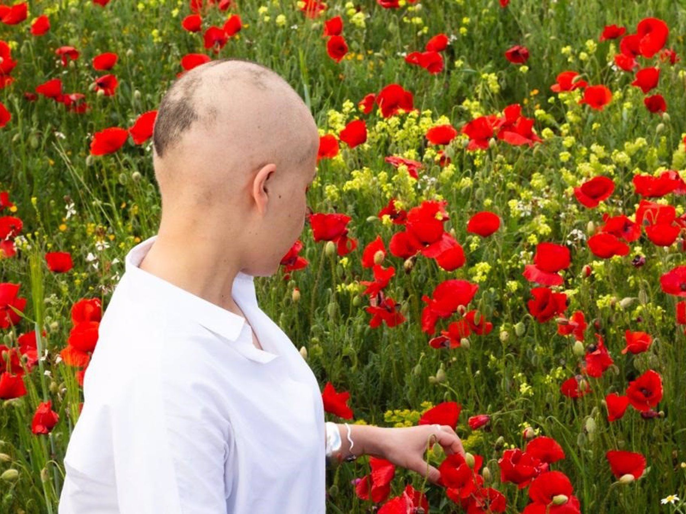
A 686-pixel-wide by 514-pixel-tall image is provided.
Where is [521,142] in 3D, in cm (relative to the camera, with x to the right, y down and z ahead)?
(49, -32, 574)

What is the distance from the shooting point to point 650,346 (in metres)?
4.58

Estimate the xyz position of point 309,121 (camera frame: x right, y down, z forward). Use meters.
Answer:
(-0.05, -0.19, 2.94)

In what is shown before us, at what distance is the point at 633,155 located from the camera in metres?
6.50

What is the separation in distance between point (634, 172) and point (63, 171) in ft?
7.33

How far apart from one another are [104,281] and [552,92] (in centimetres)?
268

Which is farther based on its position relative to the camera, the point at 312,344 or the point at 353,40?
the point at 353,40

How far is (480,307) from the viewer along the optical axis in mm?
4862

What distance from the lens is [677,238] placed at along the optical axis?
5129mm

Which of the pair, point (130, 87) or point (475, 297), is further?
point (130, 87)

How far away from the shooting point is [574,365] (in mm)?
4838

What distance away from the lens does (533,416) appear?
4.66 meters

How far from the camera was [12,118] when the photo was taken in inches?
305

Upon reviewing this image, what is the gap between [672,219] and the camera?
4671 mm

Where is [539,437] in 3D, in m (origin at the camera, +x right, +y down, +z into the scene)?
(0.36, 0.33, 3.78)

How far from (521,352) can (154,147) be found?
211cm

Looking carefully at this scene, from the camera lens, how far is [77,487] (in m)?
2.97

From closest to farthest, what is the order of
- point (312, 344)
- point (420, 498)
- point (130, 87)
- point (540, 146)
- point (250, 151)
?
point (250, 151), point (420, 498), point (312, 344), point (540, 146), point (130, 87)

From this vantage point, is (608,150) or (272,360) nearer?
(272,360)

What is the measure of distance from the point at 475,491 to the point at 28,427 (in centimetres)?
135

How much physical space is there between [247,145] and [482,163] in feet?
12.4

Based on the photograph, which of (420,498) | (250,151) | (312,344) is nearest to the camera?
(250,151)

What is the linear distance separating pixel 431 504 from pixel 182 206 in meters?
1.86
